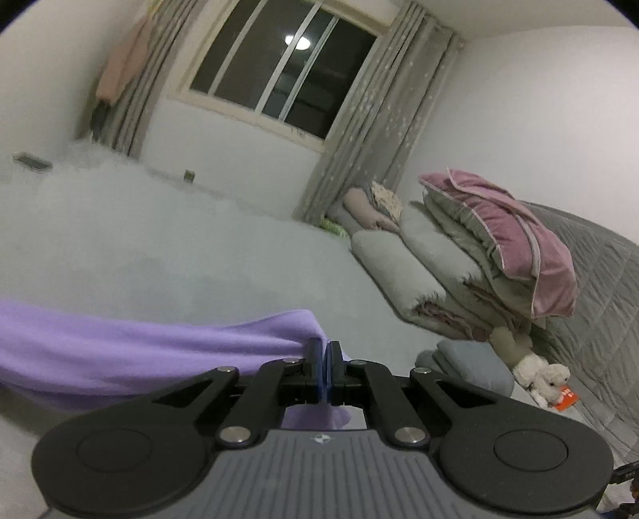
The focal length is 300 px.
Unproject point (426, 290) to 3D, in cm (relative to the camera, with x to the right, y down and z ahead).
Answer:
(28.6, 3.9, 78.6)

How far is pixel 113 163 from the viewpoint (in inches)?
37.45

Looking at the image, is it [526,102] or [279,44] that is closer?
[526,102]

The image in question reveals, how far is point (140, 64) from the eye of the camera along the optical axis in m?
1.459

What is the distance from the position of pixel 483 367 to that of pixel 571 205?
1.288 meters

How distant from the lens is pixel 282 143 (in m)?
2.268

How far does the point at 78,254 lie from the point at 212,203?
27.82 inches

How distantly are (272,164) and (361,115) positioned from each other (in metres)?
0.841

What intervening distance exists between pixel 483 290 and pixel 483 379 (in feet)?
1.220

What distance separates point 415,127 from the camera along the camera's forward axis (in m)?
2.348

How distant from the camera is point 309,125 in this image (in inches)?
94.46

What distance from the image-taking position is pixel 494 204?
0.757 meters

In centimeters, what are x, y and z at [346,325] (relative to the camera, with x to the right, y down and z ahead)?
(5.1, 10.2, 61.7)

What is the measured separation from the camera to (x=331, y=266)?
967 millimetres

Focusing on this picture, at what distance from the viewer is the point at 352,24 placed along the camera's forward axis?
6.639 ft

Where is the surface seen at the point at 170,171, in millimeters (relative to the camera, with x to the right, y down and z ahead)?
(-1241, -855, 2088)

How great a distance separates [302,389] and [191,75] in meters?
2.690

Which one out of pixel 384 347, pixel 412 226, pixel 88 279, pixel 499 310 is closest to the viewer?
pixel 88 279

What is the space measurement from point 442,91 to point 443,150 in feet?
2.289

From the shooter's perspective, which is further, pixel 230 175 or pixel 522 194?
pixel 230 175

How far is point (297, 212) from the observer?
2.437 metres

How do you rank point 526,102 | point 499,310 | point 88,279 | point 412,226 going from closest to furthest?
1. point 88,279
2. point 499,310
3. point 412,226
4. point 526,102

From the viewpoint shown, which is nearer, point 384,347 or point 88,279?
point 88,279
